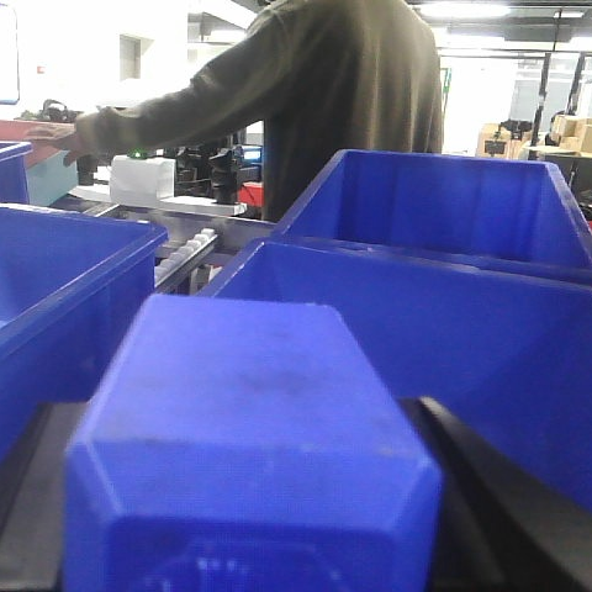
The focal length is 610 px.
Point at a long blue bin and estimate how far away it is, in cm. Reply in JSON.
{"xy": [482, 212], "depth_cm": 104.9}
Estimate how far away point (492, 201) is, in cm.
103.9
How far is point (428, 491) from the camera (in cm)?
6.8
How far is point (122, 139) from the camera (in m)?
1.112
